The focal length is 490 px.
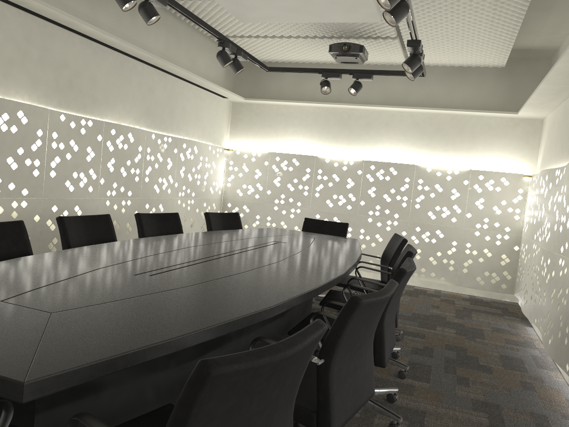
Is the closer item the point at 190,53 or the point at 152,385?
the point at 152,385

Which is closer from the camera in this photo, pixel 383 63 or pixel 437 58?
pixel 437 58

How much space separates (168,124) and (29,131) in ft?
6.07

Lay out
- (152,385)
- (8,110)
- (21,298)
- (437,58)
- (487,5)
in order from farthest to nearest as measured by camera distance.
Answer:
(437,58)
(487,5)
(8,110)
(152,385)
(21,298)

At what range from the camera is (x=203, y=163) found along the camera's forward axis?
5.83 metres

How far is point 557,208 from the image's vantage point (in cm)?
370

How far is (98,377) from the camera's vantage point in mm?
1048

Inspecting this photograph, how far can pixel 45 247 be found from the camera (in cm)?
369

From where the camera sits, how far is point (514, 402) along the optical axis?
2.70 metres

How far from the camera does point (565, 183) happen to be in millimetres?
3534

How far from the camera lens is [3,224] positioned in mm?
2245

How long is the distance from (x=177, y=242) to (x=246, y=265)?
68 centimetres

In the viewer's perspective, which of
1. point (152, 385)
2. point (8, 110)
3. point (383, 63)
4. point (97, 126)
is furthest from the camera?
point (383, 63)

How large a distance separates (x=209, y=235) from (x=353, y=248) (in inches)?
39.2

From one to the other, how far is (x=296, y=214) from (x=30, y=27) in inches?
140

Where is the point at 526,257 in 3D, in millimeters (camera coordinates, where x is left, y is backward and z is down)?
(-2591, -5277, 473)

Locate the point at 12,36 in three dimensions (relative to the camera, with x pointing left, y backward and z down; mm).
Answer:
(1810, -3279, -1178)

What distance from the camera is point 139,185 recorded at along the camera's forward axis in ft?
15.4

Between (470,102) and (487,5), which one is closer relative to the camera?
(487,5)

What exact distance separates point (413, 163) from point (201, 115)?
2.54m

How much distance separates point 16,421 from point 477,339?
11.1 ft

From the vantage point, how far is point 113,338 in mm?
1180

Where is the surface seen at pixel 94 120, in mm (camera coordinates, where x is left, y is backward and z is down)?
(1558, -4034, -762)
